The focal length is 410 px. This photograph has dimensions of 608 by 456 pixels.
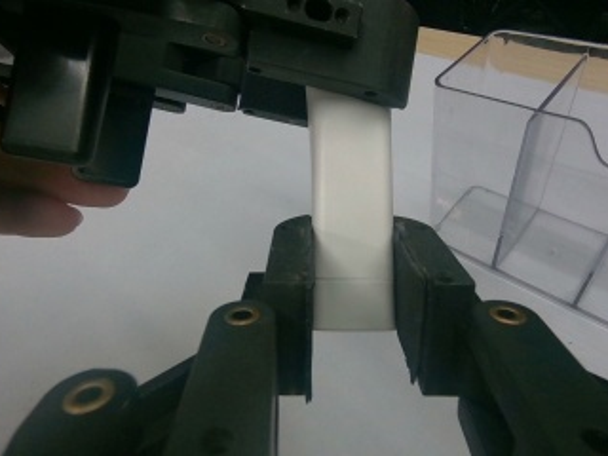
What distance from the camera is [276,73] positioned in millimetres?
88

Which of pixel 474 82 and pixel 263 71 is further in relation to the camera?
pixel 474 82

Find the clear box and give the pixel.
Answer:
(595,190)

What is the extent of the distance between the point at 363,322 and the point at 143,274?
0.21 metres

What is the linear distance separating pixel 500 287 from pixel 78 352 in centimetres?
23.3

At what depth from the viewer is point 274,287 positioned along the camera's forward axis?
71 mm

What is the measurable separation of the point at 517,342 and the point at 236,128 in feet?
1.09

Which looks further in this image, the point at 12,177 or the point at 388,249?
the point at 12,177

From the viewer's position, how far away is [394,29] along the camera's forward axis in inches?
3.43

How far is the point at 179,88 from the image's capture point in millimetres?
120

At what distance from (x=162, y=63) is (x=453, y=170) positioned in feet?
0.46

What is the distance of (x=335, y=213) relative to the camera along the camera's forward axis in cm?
8.7

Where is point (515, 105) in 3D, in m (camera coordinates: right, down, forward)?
(0.079, -0.046, 0.152)

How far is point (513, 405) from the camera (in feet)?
0.17

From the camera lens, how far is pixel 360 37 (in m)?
0.09

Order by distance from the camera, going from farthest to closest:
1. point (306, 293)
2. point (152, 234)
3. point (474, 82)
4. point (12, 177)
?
point (152, 234) > point (474, 82) > point (12, 177) > point (306, 293)

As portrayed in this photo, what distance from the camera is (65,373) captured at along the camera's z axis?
0.738ft

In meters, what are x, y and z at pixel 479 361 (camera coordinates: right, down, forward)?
(0.027, 0.021, 0.063)
